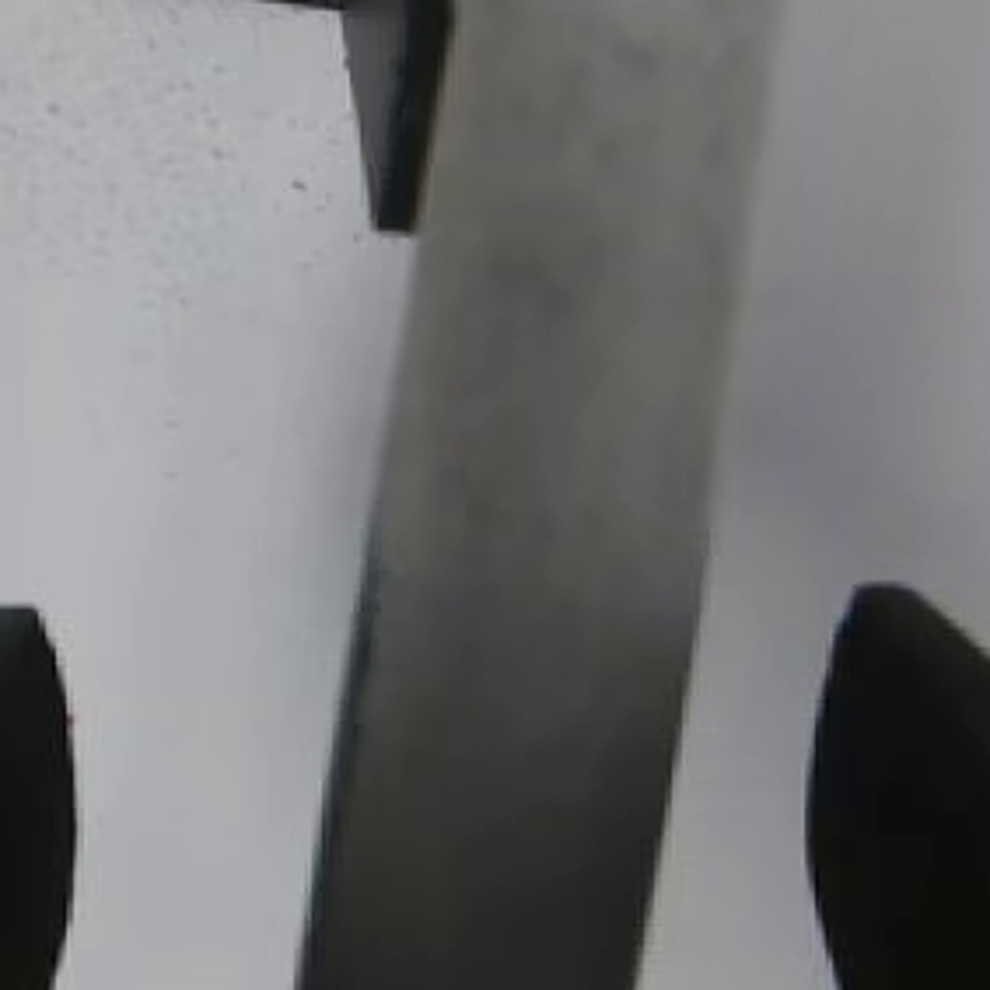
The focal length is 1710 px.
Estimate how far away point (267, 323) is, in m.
0.230
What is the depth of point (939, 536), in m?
0.249
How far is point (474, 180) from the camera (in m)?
0.085
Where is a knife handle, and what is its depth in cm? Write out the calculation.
Pixel: (554, 446)
Edges: (391, 420), (709, 471)
Size in pixels = sqrt((709 - 391)^2 + (471 - 420)^2) = 322 px
Real size ≈ 1.7 cm
Distance = focal length * real size / size in pixels = 1710 * 1.7 / 322 = 9.0 cm
